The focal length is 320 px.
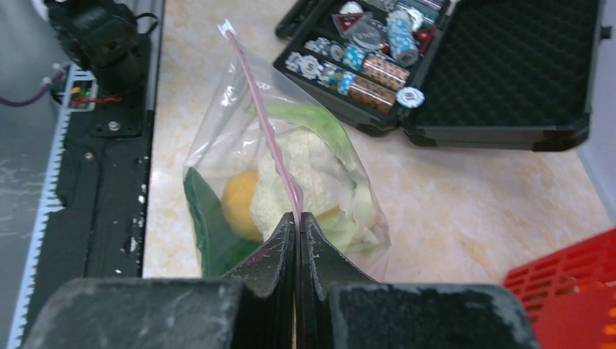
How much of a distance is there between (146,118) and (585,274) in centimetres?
57.1

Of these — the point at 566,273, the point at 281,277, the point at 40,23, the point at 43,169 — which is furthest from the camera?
the point at 40,23

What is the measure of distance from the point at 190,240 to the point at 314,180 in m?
0.295

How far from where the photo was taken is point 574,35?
42.7 centimetres

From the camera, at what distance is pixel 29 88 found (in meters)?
0.471

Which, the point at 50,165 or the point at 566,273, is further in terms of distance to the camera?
the point at 50,165

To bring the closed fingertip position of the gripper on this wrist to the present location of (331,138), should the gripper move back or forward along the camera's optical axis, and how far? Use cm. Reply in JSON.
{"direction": "forward", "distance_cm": 5.0}

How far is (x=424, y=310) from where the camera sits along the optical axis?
0.032 metres

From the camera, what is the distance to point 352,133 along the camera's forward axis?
1.659 feet

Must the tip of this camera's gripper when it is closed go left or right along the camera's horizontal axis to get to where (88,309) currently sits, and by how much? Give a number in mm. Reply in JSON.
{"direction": "left", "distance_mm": 18}

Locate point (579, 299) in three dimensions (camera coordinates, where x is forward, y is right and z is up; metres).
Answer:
(0.279, 0.243, -0.110)

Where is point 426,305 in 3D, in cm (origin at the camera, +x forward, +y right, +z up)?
(3.2, 1.2, -1.3)

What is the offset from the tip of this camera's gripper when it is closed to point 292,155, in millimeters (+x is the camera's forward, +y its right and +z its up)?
(34, -5, 33)

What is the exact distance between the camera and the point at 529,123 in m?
0.381

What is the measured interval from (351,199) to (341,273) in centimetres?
11.7

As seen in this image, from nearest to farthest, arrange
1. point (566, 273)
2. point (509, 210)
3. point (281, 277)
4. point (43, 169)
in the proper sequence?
point (281, 277), point (566, 273), point (43, 169), point (509, 210)

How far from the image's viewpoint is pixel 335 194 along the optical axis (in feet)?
0.610

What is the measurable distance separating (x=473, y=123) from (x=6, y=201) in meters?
0.623

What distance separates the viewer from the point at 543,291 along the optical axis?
1.087 ft

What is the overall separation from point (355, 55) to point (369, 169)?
0.583 ft

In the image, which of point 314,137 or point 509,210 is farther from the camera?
point 509,210

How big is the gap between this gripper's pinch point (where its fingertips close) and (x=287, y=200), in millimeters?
28

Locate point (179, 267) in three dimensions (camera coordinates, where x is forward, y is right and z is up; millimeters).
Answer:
(399, -164, -115)

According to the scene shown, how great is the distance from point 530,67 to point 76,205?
0.644m

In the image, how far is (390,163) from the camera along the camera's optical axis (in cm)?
49.4

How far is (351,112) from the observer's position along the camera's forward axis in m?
0.475
